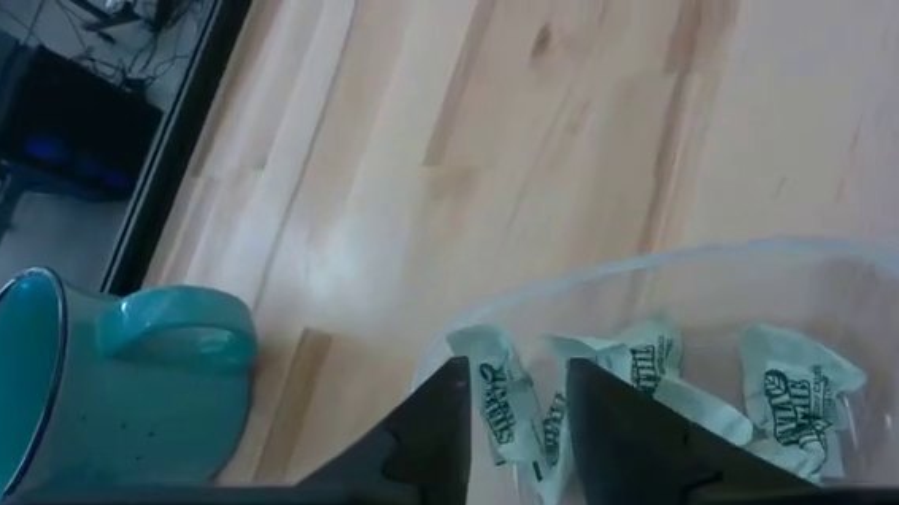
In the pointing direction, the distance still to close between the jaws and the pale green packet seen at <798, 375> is 3.5 centimeters.
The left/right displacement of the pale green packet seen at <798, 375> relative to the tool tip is 8.5 centimeters right.
